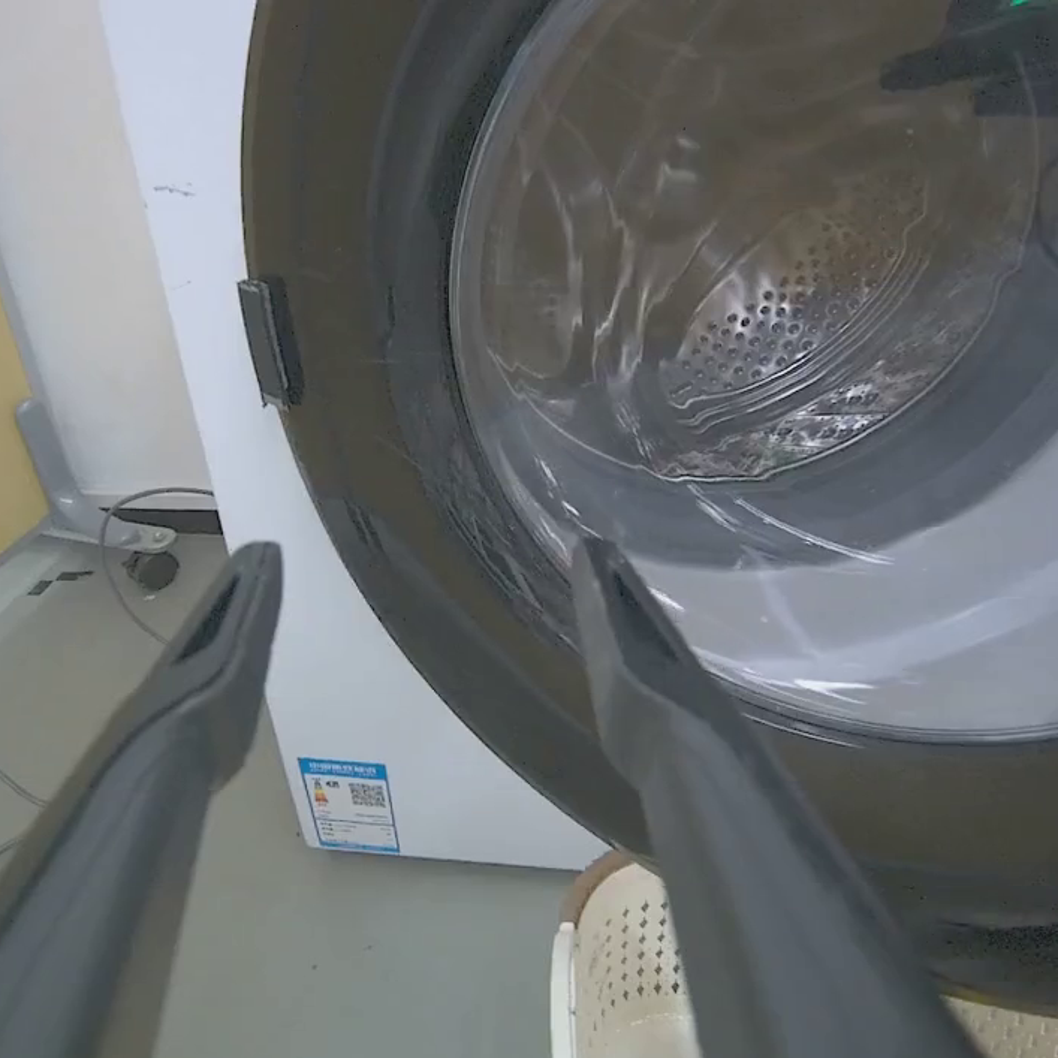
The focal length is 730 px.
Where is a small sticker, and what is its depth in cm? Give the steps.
Position in the image: (350, 805)
Opposite edges: (310, 805), (391, 805)
Size in pixels = 391 - 310 = 81 px
Real size: about 6.5 cm
Distance = focal length * real size / size in pixels = 730 * 6.5 / 81 = 58.6 cm
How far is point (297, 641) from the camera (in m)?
0.483
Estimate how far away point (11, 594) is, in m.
1.009
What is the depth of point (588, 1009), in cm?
45.9
